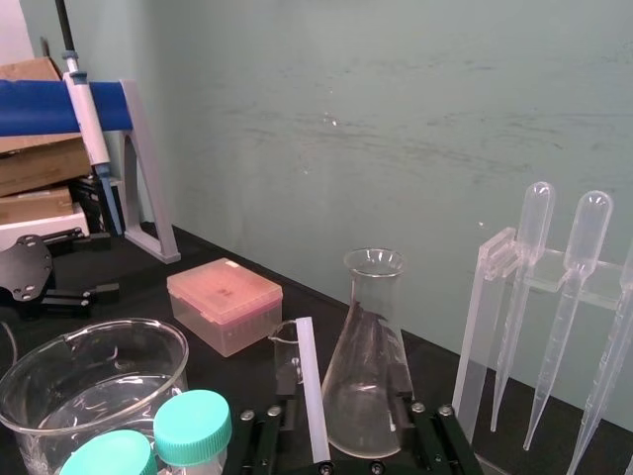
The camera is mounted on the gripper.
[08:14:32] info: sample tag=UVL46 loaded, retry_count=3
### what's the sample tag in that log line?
UVL46

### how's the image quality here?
it's a bit soft and grainy, but the main objects are still easy to make out.

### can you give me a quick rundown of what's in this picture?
it's a black bench against a greenish-grey wall with lab gear on it, including a conical flask, a round dish, a pinkish box and two jars with turquoise lids. droppers hang from a clear rack on the right, and a pipette rests on a stand at the left near some stacked boxes. black gripper parts show along the bottom edge.

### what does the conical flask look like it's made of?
clear glass

### In the actual world, the spot at pixel (382, 225) is how far from the spot at pixel (187, 36) (centimetres)? Just the number.
75.9

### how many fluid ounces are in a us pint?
16 us fluid ounces

